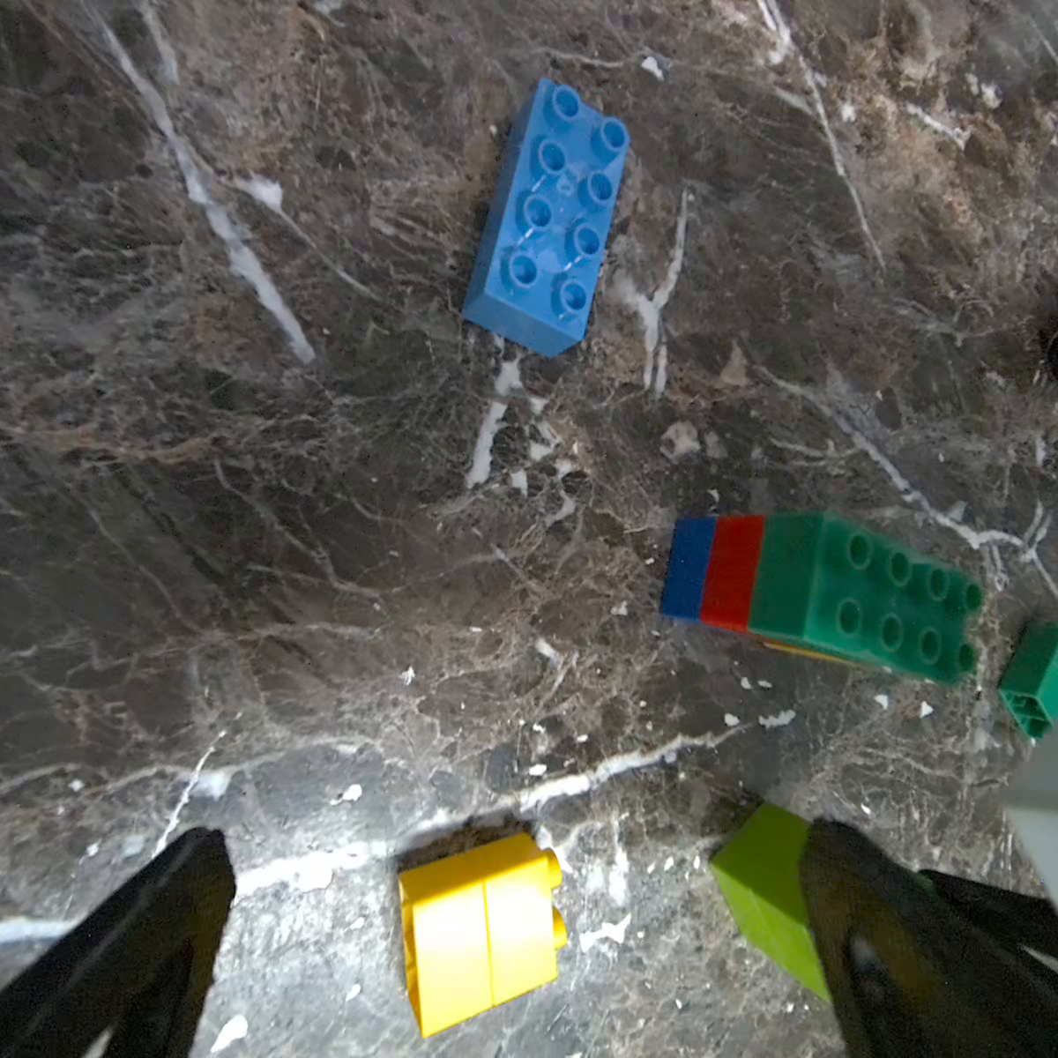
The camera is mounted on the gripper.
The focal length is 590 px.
Query: What's the grasp width for the yellow plastic brick, in millimetres? Tell me briefly.
Result: Just about 40 millimetres.
Query: How far does the camera sit from the yellow plastic brick, in millimetres? Tell me briefly.
Result: Somewhere near 154 millimetres.
